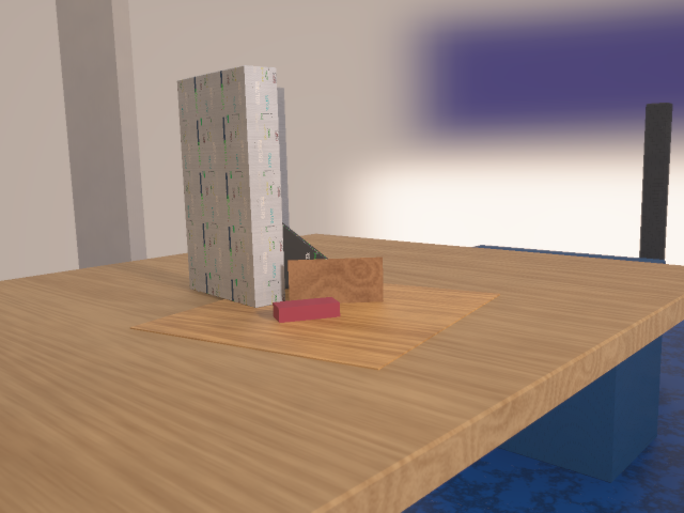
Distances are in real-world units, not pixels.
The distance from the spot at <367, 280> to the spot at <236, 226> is 0.147 m.
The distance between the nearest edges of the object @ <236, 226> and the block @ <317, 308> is 0.043 m.
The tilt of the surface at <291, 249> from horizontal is 90°.
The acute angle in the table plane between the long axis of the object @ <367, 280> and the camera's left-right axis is 3°.
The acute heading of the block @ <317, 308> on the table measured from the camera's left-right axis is 18°.
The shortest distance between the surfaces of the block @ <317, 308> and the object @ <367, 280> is 0.031 m.
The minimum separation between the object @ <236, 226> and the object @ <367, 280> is 0.005 m.
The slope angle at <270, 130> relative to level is 90°.
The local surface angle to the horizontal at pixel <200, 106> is 90°.
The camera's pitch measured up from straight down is 81°.
